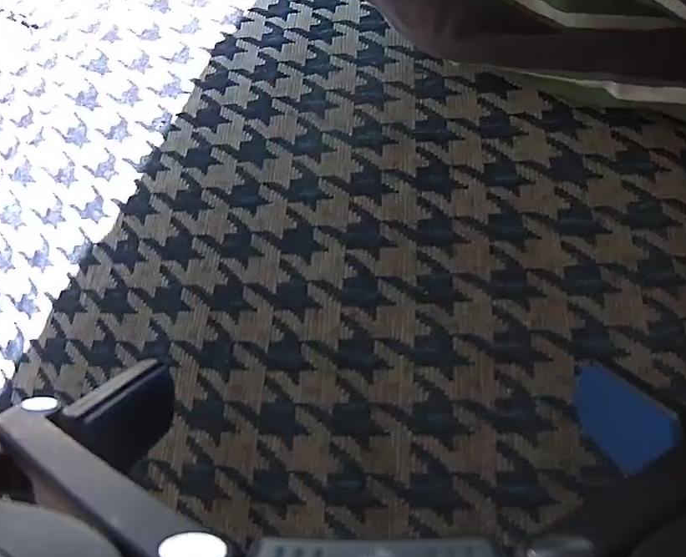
From where this photo was taken, how far away is point (490,183), in mm?
=> 205
Of point (621,382) and point (200,296), which has the smaller depth?
=> point (621,382)
What's the depth to point (421,88), in mm?
=> 230
How far from the camera would you say point (59,216) is, in mm?
=> 246
From the camera, how far is point (60,220), in mm?
=> 244
What's the range from the camera to point (575,174), in mm?
=> 197
